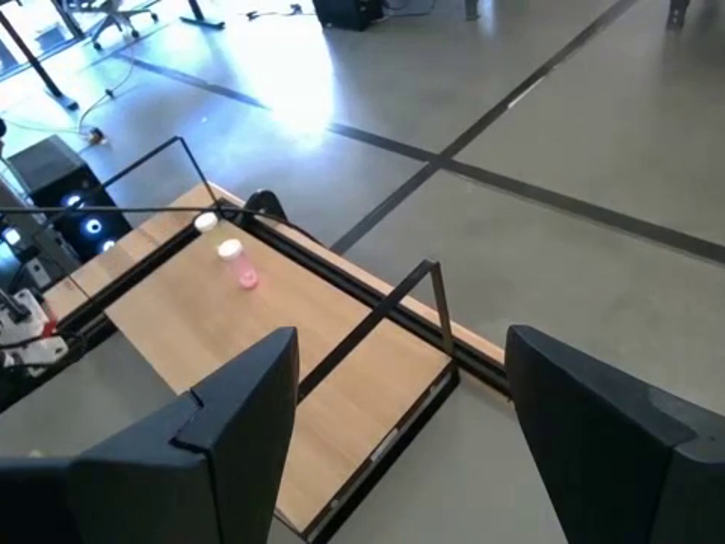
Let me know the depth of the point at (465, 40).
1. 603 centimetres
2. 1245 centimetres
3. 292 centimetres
3. 292 centimetres
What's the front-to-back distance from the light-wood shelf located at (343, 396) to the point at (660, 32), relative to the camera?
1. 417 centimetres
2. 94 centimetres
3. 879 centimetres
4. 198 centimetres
4. 198 centimetres
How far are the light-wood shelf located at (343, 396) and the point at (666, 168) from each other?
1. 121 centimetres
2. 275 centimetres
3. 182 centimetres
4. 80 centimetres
3. 182 centimetres
